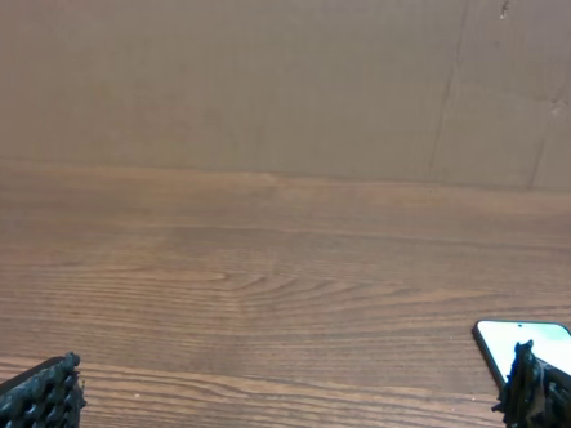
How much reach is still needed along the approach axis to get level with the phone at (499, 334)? around 7.6 in
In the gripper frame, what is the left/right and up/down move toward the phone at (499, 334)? right 6.9 in, then down 5.8 in
